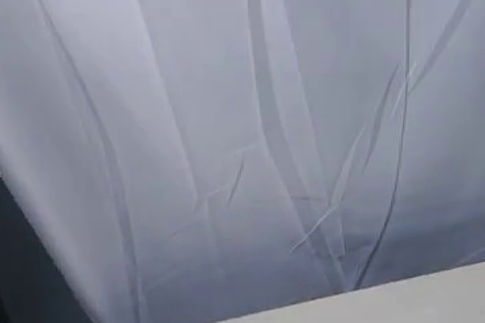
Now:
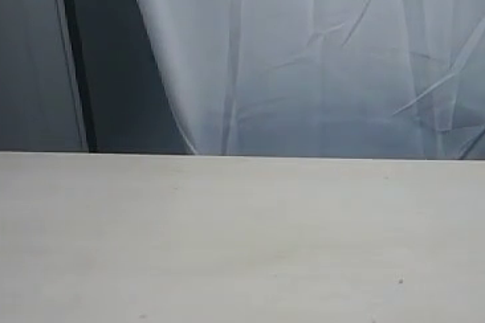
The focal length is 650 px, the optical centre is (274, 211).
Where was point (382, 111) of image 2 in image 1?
[279, 252]
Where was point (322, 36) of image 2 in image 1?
[207, 200]
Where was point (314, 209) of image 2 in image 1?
out of view
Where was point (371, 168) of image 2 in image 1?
[281, 321]
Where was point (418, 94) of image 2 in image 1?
[307, 231]
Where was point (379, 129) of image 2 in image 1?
[281, 267]
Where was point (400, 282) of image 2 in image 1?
out of view
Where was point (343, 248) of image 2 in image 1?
out of view
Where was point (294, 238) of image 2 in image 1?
out of view
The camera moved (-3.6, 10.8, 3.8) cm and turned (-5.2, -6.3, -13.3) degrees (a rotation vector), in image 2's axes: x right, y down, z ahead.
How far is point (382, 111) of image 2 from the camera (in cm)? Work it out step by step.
In image 1: (279, 252)
Lens distortion: small
Without the rotation = (279, 252) rotated by (5.2, 6.3, 13.3) degrees = (347, 202)
Shift in y = 202 - 111 = 91 px
Pixels from centre = 202 - 211 = -9 px
Depth = (focal length × move down - pixels from centre × move ahead) / shift = (650 × 10.8 - (-9) × 3.8) / 91 = (7020 - (-34.2)) / 91 = 7054.2 / 91 = 77.5 cm
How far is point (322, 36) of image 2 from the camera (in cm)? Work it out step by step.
In image 1: (207, 200)
Lens distortion: small
Without the rotation = (207, 200) rotated by (5.2, 6.3, 13.3) degrees = (289, 134)
Shift in y = 134 - 36 = 98 px
Pixels from centre = 134 - 211 = -77 px
Depth = (focal length × move down - pixels from centre × move ahead) / shift = (650 × 10.8 - (-77) × 3.8) / 98 = (7020 - (-292.6)) / 98 = 7312.6 / 98 = 74.6 cm
